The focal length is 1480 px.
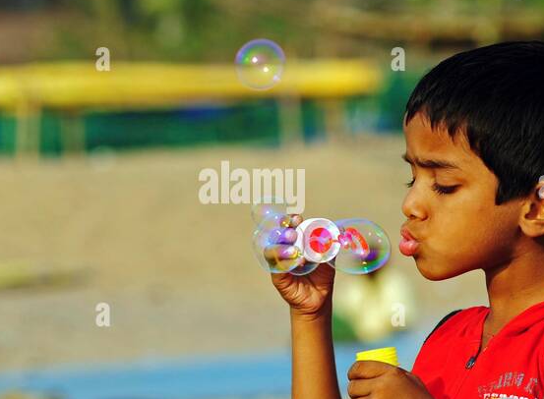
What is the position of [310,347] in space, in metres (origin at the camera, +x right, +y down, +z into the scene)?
(0.05, 0.18, 1.80)

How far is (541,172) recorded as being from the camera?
1.67 metres

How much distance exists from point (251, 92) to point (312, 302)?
66.9ft

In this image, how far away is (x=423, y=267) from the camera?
1749 millimetres

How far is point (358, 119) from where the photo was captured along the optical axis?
25092mm

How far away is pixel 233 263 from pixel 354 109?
11.8m

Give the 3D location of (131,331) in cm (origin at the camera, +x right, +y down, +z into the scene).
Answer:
(-108, 102, 1135)

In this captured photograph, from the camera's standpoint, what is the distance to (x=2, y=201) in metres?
16.4

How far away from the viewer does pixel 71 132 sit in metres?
22.2

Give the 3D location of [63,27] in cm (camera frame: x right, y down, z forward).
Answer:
(-428, -354, 3041)

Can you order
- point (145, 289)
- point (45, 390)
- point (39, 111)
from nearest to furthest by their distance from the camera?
point (45, 390), point (145, 289), point (39, 111)

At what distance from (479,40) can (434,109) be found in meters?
15.6

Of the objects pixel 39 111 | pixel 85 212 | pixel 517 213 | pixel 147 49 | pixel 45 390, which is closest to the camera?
pixel 517 213

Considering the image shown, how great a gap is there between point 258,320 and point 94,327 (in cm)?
139

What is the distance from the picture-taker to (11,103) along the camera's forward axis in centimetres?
2021

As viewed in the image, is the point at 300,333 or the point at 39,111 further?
the point at 39,111

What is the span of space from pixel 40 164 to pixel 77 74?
10.4 feet

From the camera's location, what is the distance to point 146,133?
77.8 feet

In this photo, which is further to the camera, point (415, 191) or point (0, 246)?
point (0, 246)

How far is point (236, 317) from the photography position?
39.7 ft

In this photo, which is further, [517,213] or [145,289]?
[145,289]

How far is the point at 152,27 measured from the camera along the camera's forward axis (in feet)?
102

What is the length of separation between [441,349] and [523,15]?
58.7 feet
